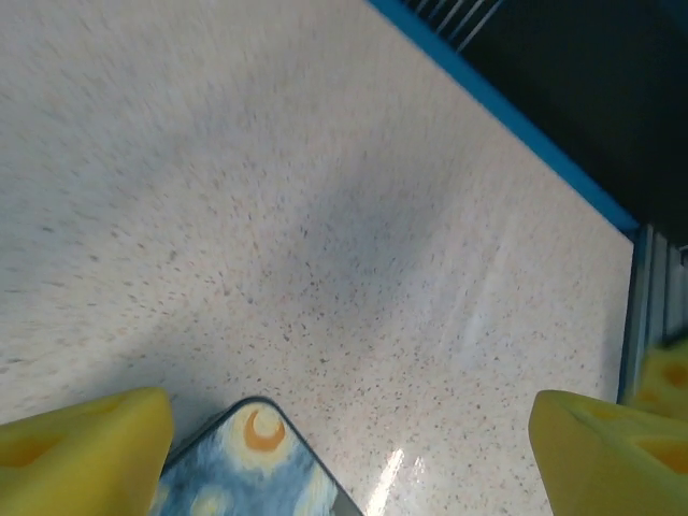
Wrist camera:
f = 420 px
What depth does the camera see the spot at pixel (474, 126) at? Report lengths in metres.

0.499 m

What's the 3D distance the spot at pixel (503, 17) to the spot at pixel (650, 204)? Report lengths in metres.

0.326 m

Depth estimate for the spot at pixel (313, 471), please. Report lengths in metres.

0.200 m

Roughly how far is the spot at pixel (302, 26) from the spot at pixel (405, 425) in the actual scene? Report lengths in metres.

0.395 m

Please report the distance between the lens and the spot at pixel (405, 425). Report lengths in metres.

0.314 m

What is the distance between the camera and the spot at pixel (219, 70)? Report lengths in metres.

0.363 m

